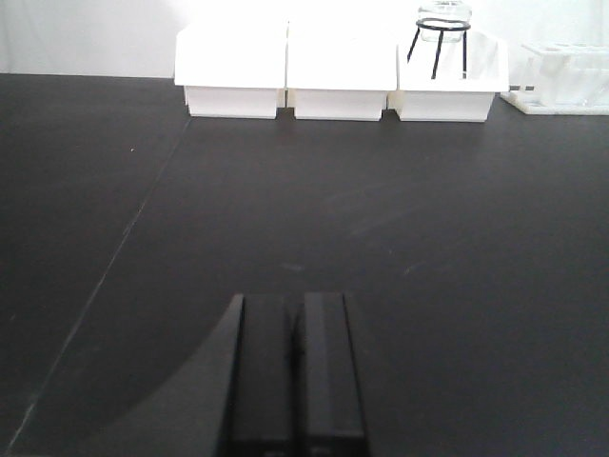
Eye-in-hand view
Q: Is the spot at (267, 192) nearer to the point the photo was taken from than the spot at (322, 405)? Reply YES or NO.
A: NO
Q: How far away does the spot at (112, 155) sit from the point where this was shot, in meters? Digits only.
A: 0.568
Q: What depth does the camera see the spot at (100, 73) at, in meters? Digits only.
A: 0.867
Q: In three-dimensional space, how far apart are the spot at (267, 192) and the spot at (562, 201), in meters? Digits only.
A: 0.309
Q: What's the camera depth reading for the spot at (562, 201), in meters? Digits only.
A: 0.493
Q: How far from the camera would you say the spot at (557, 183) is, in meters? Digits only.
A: 0.531
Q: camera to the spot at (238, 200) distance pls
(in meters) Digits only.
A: 0.481
